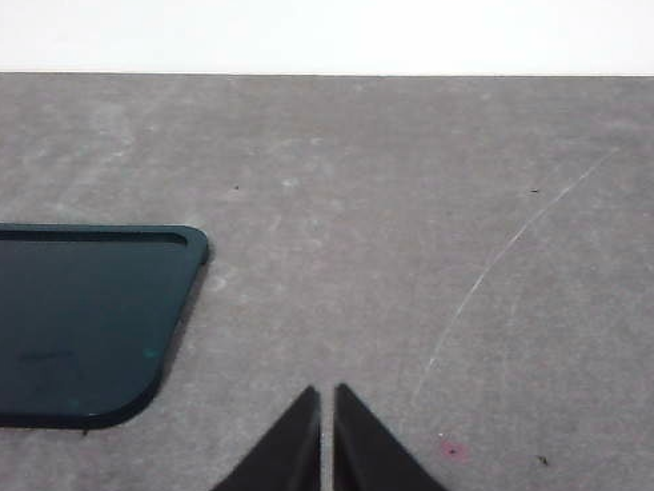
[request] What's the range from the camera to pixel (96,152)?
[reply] 0.512 meters.
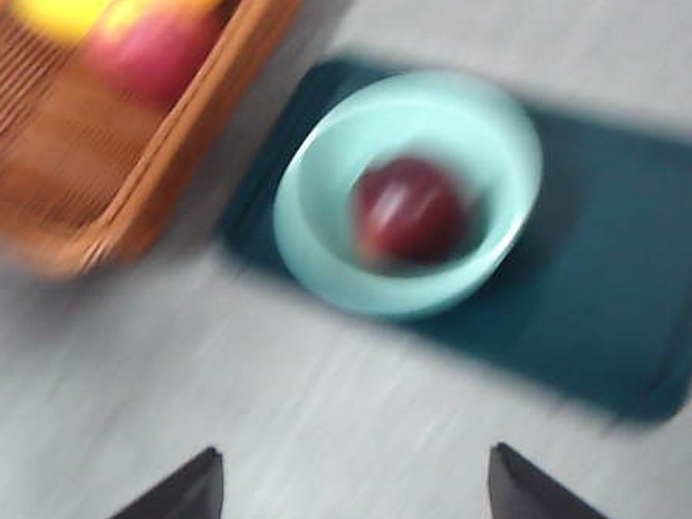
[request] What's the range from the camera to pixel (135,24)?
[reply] 0.412 meters.
